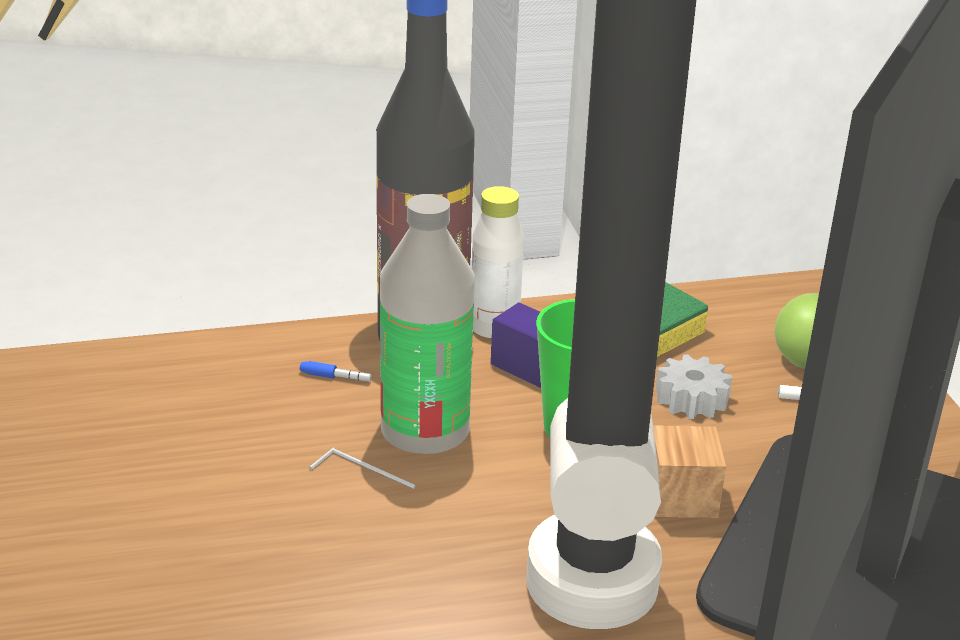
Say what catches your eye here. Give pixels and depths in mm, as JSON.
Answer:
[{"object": "block", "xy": [689, 471], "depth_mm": 1003}]

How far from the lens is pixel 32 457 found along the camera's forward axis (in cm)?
105.9

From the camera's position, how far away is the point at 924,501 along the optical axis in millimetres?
1033

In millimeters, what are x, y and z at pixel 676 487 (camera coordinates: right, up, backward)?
(137, -117, -1011)

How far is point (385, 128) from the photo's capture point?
1.097 m

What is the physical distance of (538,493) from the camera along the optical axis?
3.421ft

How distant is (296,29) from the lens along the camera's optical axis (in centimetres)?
356.9

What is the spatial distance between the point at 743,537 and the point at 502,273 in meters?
0.309

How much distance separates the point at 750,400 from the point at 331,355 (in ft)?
1.114

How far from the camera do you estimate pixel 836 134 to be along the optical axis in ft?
8.588

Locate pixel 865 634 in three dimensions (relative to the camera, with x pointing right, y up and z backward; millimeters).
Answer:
(245, -200, -919)

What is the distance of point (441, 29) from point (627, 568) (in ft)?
1.360

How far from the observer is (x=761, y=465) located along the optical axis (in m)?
1.065

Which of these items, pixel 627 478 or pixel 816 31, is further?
pixel 816 31

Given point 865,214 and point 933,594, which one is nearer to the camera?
point 865,214

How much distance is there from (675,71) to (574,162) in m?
2.145

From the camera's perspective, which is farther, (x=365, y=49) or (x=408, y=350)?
(x=365, y=49)

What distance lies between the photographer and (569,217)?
2953 millimetres
